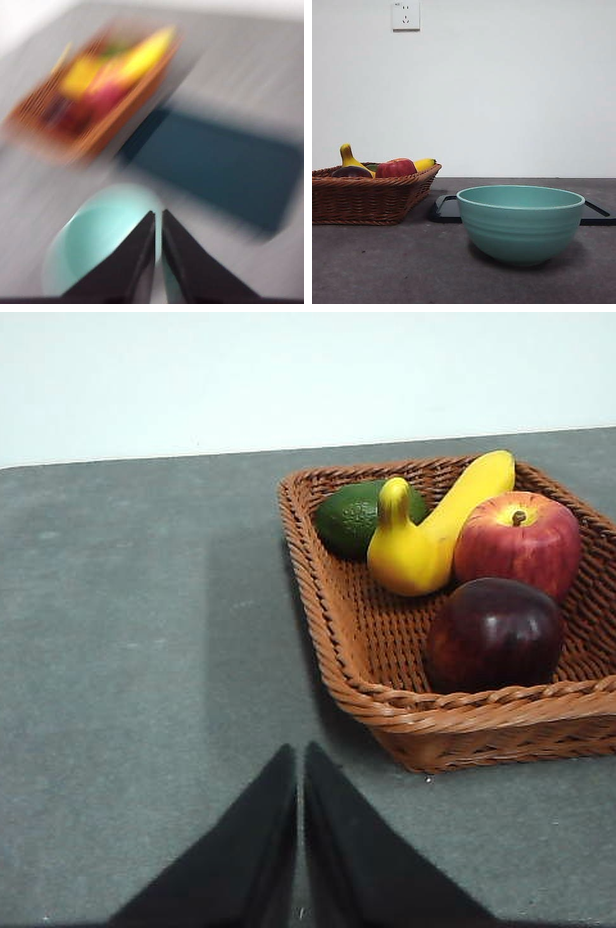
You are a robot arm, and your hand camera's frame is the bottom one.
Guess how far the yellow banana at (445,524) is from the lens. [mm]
374 mm.
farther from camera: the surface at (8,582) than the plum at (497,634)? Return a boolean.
True
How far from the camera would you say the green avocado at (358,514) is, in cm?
41.2 cm.
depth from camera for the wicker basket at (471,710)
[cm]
22.0 cm.
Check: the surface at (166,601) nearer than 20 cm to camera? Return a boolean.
False
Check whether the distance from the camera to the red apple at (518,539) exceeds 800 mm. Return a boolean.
False
